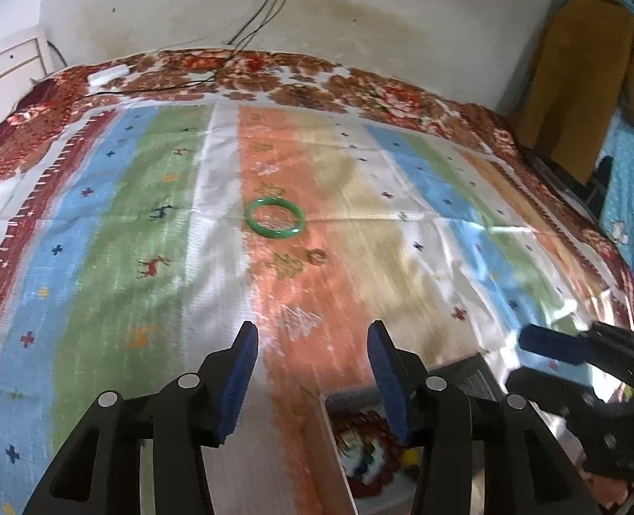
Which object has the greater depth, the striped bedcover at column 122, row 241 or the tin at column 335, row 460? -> The striped bedcover
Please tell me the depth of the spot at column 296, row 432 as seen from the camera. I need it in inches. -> Roughly 7.4 inches
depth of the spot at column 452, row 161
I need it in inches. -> Roughly 27.5 inches
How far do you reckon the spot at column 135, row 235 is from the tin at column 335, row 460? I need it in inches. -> Roughly 11.6 inches
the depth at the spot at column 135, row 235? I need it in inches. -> Roughly 10.8 inches
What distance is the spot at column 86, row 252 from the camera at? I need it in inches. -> Roughly 9.4 inches
